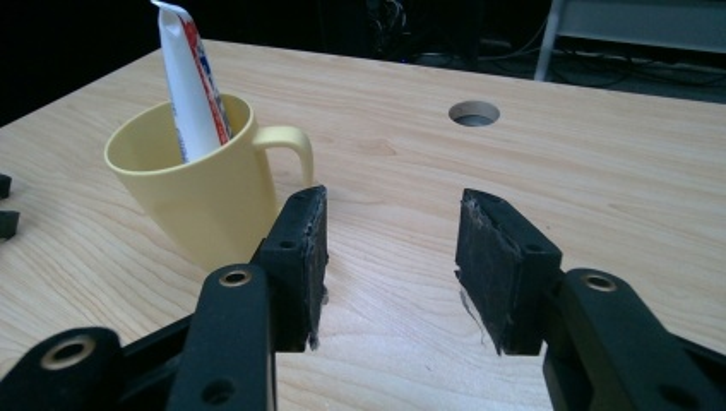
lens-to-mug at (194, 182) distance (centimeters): 19.7
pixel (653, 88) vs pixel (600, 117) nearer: pixel (600, 117)
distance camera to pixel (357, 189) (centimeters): 31.3
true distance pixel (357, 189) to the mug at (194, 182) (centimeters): 14.4
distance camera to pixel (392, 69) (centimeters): 46.5
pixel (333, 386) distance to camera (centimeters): 20.2
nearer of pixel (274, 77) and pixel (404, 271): pixel (404, 271)
